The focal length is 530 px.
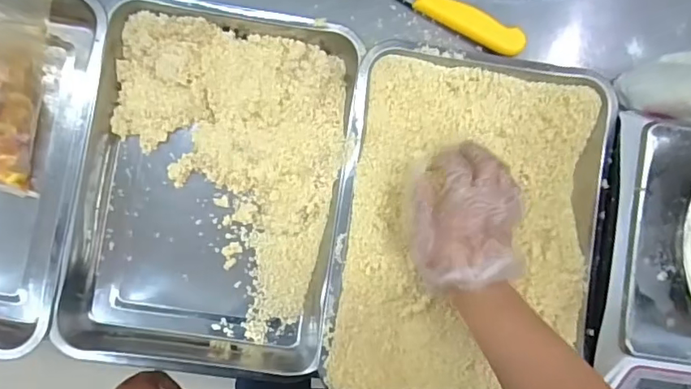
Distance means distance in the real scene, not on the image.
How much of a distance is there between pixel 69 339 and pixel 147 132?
0.23 metres

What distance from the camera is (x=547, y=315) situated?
1.858 feet

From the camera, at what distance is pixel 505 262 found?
0.52 metres

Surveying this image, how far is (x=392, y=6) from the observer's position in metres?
0.62

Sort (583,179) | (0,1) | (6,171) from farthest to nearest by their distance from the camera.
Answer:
1. (583,179)
2. (6,171)
3. (0,1)

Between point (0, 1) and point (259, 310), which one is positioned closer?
point (0, 1)

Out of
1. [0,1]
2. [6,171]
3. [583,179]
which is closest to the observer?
[0,1]

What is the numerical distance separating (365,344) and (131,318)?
0.857 feet

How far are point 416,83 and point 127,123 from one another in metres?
0.32

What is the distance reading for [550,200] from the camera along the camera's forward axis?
615 mm

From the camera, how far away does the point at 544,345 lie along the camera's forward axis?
45.5 cm

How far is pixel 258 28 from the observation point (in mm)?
583

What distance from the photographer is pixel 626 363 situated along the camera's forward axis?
0.53 metres

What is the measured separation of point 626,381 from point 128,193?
56.3cm

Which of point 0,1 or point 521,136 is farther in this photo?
point 521,136

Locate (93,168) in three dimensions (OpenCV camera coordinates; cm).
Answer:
(-26.7, -2.8, 54.7)

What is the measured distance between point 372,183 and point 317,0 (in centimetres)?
22.4

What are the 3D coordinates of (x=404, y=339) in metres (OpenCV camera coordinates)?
(0.065, 0.159, 0.586)

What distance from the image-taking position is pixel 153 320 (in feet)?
1.91

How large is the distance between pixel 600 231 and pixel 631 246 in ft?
0.15

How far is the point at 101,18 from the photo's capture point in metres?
0.54

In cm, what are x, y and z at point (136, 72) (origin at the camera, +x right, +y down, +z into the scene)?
(-22.9, -13.3, 56.4)

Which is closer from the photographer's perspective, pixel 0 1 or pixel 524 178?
pixel 0 1
